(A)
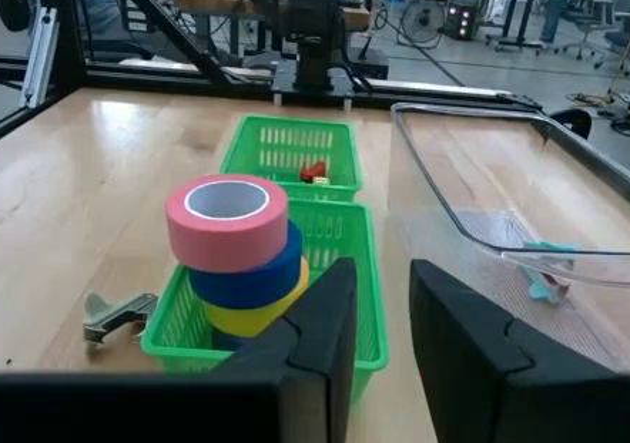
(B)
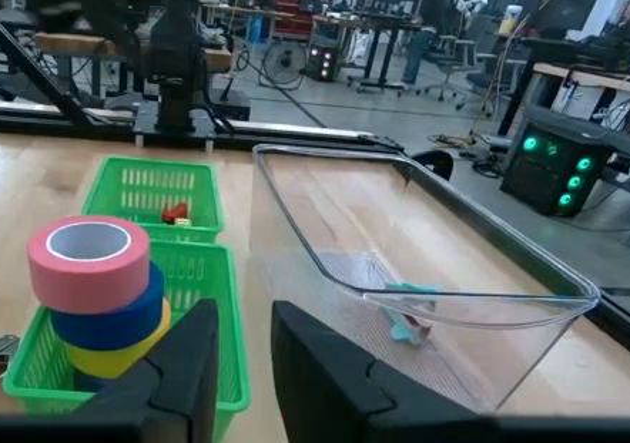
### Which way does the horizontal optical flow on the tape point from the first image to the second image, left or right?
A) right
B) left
B

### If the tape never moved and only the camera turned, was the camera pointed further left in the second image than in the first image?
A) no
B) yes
A

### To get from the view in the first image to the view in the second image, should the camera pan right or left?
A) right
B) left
A

